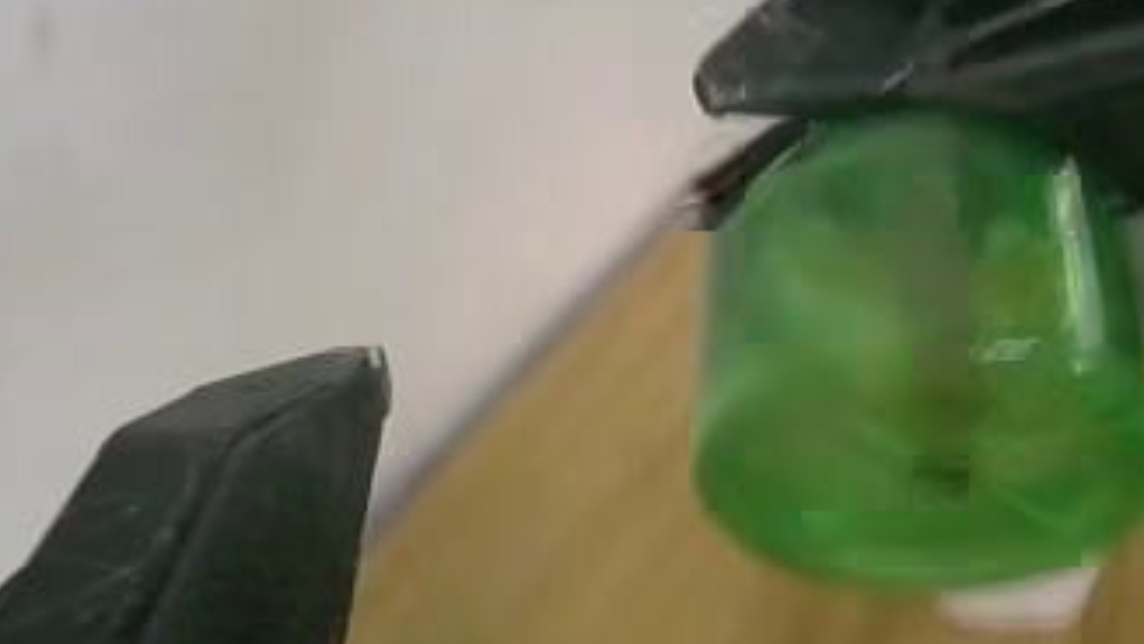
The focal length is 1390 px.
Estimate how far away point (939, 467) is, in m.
0.12
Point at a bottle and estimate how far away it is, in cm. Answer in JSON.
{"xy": [932, 365], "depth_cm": 11.6}
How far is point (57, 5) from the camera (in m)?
0.25
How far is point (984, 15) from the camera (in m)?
0.13
